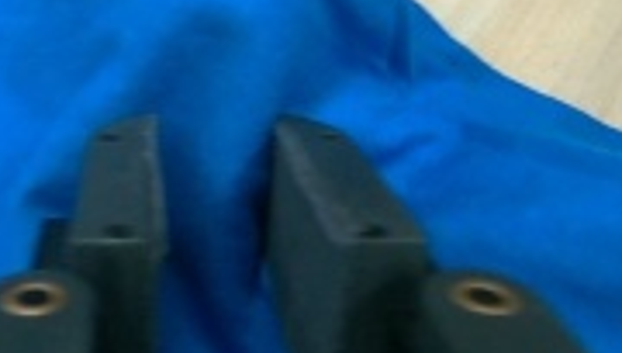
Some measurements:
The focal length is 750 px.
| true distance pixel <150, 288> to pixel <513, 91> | 8.3 cm |
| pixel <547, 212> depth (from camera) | 10.7 cm |
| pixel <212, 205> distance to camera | 10.3 cm |
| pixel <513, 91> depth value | 13.5 cm |
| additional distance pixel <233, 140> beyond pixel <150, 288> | 3.3 cm |
